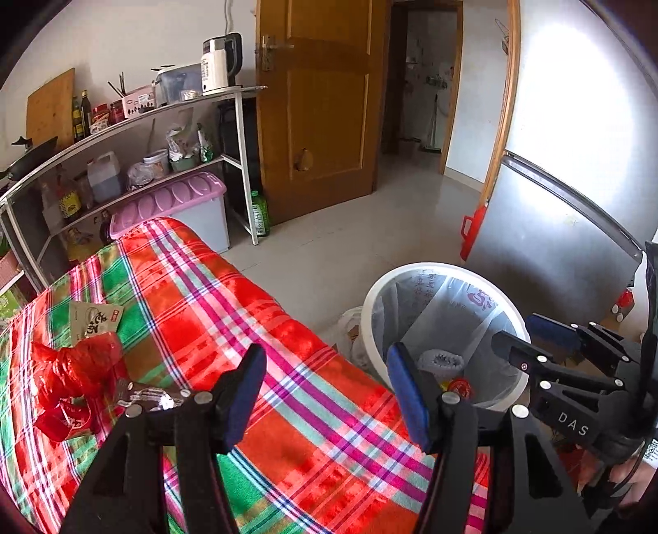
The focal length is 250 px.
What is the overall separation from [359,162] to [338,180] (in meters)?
0.185

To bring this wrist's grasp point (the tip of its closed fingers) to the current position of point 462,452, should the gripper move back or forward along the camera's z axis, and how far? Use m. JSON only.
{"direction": "back", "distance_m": 0.083}

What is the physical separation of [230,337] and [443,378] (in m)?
0.329

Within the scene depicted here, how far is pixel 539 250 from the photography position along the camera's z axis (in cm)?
47.4

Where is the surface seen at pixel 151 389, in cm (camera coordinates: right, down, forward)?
(-13.7, 8.4, 15.1)

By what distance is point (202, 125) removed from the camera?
3.171 feet

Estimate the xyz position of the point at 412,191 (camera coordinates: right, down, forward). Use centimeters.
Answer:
(65.5, -69.0, 174.6)

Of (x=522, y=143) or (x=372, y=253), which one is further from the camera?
(x=372, y=253)

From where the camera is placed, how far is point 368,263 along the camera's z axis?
43.68 inches

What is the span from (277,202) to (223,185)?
0.337 meters

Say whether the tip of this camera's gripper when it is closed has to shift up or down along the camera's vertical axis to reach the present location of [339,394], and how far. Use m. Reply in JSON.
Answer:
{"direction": "down", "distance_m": 0.048}

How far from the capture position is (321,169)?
1.255m

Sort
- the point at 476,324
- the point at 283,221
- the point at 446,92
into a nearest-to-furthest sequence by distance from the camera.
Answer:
the point at 476,324 → the point at 283,221 → the point at 446,92

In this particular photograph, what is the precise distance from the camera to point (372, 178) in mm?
1530

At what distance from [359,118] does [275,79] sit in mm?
562

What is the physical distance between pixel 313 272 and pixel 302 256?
4.31 inches

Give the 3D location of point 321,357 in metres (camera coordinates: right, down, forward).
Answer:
(-0.004, 0.061, 0.199)

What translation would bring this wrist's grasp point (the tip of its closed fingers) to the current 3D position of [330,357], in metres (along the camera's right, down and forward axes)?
(0.004, 0.027, 0.071)

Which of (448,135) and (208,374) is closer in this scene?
(208,374)

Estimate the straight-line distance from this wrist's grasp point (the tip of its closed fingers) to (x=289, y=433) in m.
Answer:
0.076

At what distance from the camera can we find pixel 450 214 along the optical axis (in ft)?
5.037

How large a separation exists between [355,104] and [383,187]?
2.364ft

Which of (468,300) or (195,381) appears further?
(468,300)

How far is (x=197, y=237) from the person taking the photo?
0.333 meters

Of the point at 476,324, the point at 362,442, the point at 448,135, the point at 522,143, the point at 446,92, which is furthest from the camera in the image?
the point at 446,92

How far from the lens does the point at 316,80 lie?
2.962 feet

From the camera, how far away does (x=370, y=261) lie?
1.120m
